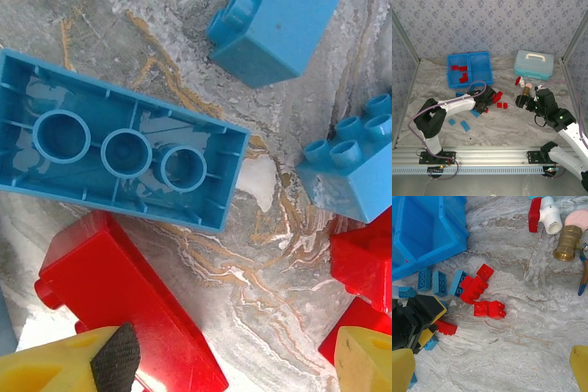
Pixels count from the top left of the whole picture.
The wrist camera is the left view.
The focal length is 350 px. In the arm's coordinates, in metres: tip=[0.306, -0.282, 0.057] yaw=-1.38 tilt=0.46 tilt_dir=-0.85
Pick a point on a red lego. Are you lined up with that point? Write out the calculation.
Red lego: at (129, 307)
Going straight down, the gripper lands at: (187, 286)
Gap right in the image ≈ -0.024 m
Gap up in the image ≈ 0.012 m (measured in the arm's xy plane; from this camera angle, the point appears below the landing spot)
Image right, in the arm's axes = (cos(yaw), sin(yaw)) = (cos(-1.38), sin(-1.38)) = (0.190, -0.982)
Image up, in the arm's axes = (-sin(yaw), cos(yaw)) = (0.982, 0.190)
Move = gap right * image right + gap up * image up = -0.024 * (0.190, -0.982) + 0.012 * (0.982, 0.190) = (0.007, 0.026) m
Goal = tip + move = (0.306, -0.282) + (0.007, 0.026) = (0.313, -0.256) m
Distance to move = sqrt(0.007^2 + 0.026^2) = 0.027 m
Lined up (within 0.02 m)? 0.027 >= 0.02, so no
